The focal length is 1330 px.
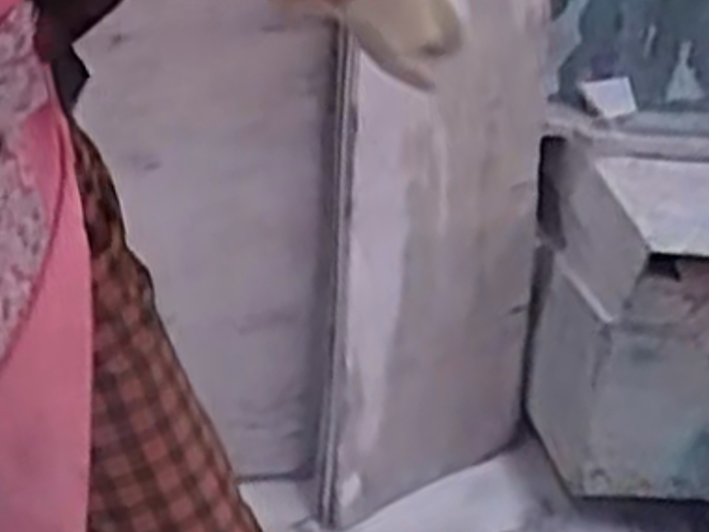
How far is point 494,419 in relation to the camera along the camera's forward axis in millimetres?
1610

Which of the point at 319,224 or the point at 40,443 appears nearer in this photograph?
the point at 40,443

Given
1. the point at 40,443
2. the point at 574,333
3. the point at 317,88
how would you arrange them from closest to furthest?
the point at 40,443 → the point at 317,88 → the point at 574,333

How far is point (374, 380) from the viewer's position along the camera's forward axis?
1416 millimetres

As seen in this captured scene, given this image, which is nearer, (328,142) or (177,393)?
(177,393)

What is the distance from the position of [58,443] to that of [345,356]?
780 millimetres

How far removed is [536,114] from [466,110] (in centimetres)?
17.1

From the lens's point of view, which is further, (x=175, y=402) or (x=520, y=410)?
(x=520, y=410)

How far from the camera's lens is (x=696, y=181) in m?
1.476

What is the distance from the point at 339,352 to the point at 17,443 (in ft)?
2.581

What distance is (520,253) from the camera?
5.117 feet

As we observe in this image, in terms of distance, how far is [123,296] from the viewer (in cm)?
63.5

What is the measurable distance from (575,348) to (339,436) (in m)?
0.277

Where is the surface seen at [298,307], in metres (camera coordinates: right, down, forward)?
(-0.059, 0.045, 1.422)

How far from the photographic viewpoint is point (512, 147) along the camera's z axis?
150.5 centimetres

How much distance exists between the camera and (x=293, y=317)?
56.13 inches

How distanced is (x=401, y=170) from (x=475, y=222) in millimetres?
143

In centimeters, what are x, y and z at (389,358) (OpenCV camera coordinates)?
(3.8, 9.9, 142.8)

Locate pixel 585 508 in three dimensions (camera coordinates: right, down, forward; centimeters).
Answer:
(26.7, 28.1, 153.4)

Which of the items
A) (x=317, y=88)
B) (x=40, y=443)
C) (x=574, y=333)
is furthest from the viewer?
(x=574, y=333)

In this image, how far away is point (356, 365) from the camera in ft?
4.586

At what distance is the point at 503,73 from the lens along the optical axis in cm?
148.1

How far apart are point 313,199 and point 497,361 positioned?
13.95 inches
